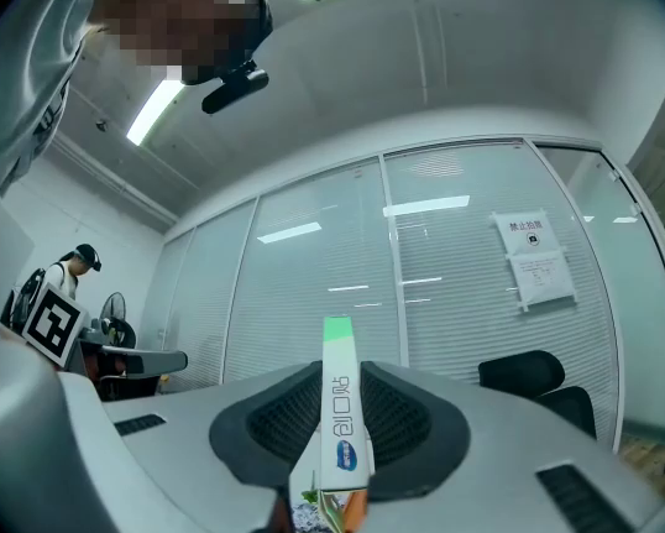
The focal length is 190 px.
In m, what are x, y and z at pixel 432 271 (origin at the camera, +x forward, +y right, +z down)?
(0.828, 0.477, 0.024)

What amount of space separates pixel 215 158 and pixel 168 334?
9.013 ft

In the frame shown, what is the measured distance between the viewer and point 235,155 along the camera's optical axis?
8.434 ft

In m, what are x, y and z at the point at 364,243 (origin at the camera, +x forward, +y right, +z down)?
(1.035, 0.177, -0.133)

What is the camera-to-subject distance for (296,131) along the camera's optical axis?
2.08m

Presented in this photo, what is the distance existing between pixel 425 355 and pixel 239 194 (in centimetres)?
225.3

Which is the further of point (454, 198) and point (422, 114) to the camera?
point (422, 114)

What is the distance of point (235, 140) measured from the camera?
2.35 metres

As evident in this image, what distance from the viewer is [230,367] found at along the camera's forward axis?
106.2cm

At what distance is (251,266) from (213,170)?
8.910 ft

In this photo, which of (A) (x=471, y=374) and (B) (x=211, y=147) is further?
(B) (x=211, y=147)

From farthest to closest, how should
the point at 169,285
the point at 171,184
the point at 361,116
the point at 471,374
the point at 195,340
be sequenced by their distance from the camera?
1. the point at 171,184
2. the point at 169,285
3. the point at 361,116
4. the point at 195,340
5. the point at 471,374

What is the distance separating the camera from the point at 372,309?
2.852ft

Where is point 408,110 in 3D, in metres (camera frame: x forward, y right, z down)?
(1.419, 0.726, -1.516)

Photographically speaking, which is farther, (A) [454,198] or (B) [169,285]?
(B) [169,285]

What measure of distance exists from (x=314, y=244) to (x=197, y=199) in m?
2.71

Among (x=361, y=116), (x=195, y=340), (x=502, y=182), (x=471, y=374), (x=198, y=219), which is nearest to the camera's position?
(x=471, y=374)

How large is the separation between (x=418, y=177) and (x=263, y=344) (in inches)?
55.96

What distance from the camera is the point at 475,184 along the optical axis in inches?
35.34

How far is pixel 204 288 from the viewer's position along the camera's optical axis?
1.51 meters

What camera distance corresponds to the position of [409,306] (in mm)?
809

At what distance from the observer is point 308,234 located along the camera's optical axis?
4.045ft

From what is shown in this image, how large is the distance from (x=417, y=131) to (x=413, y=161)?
1.312 ft
